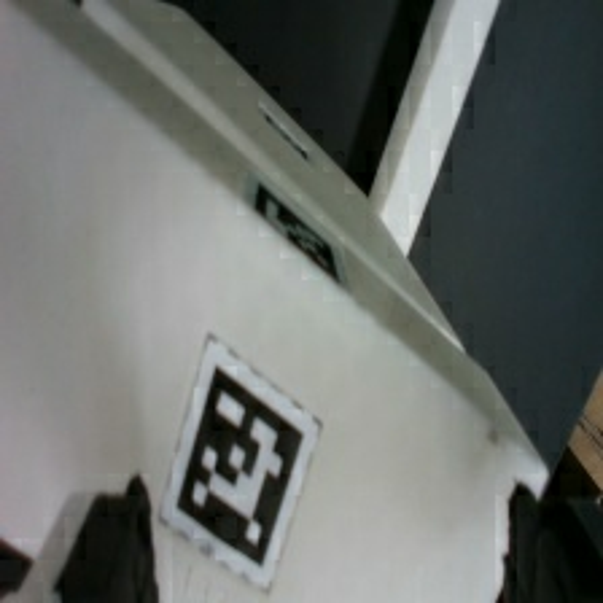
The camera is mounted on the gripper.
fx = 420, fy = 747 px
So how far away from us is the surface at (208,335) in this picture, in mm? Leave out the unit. 84
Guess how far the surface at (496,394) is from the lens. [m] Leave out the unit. 0.112
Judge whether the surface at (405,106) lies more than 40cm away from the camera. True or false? false
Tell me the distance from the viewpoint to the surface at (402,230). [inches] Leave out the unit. 9.2
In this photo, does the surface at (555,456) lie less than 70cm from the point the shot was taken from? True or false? true
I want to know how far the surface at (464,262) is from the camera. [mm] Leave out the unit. 272
